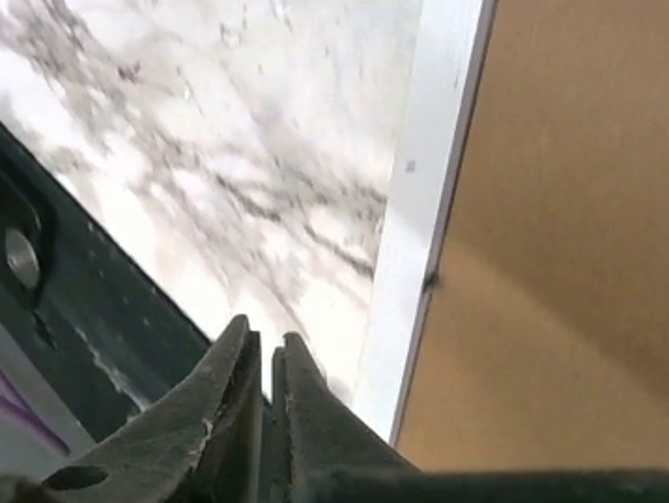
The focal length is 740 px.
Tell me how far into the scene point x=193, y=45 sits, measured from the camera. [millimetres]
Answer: approximately 238 millimetres
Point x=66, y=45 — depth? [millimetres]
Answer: approximately 287 millimetres
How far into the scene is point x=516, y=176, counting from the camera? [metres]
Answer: approximately 0.169 metres
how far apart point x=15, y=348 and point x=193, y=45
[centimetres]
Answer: approximately 25.2 centimetres
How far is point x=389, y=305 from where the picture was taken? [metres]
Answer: approximately 0.218 metres
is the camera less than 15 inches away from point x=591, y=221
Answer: yes
